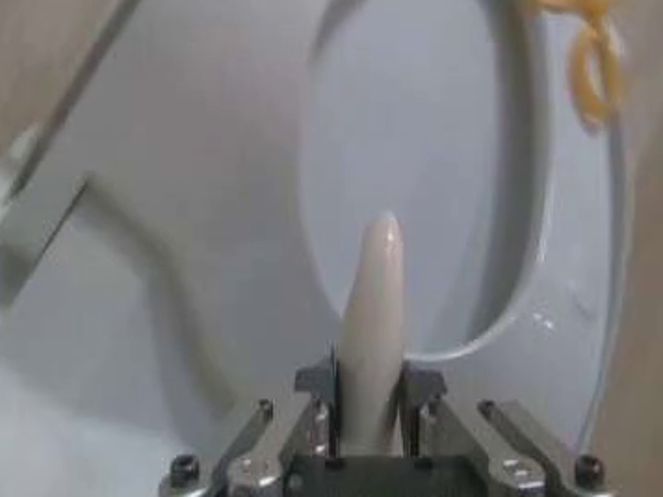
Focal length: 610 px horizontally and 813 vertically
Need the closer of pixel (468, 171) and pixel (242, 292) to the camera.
pixel (242, 292)

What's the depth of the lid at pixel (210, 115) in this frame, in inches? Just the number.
13.4

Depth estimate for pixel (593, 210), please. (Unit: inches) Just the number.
19.1

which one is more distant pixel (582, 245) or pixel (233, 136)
pixel (582, 245)

